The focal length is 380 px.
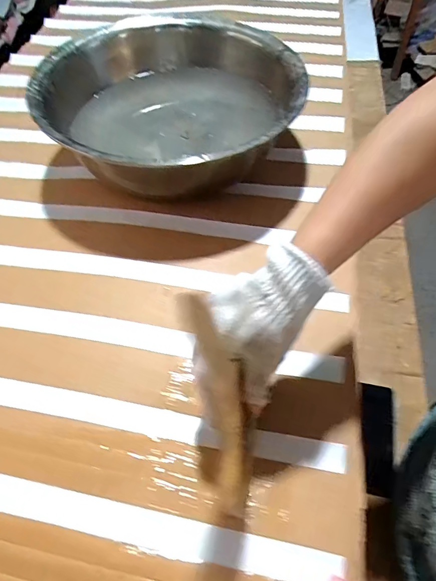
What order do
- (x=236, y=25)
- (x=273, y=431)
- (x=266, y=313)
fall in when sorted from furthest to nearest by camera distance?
(x=236, y=25)
(x=273, y=431)
(x=266, y=313)

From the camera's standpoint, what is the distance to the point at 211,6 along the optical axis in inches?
40.48

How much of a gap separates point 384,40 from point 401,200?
8.034 feet

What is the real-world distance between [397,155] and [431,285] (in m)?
1.350

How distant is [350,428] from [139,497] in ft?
0.660

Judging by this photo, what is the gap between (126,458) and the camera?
35.5 centimetres

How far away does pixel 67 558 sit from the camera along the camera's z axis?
31.1cm

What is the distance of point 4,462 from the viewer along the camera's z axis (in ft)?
1.163

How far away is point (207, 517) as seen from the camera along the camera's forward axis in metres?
0.329

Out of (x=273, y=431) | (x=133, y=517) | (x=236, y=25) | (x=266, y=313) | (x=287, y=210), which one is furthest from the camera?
(x=236, y=25)

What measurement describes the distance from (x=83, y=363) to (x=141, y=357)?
62 mm

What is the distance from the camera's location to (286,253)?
289 millimetres

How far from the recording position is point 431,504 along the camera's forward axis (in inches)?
14.79

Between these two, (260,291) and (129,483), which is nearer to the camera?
(260,291)

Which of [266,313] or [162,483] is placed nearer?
[266,313]

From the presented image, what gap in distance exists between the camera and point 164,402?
382 millimetres

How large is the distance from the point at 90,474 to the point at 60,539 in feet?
0.169

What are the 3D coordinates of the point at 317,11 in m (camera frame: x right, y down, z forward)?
(0.234, -0.653, 0.899)

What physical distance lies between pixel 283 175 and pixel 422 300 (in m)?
1.111

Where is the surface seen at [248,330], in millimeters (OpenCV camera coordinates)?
(23, 30, 286)

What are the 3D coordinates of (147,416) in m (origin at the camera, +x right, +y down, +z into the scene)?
(-0.069, 0.124, 0.376)

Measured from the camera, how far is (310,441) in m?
0.357

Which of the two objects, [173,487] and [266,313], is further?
[173,487]
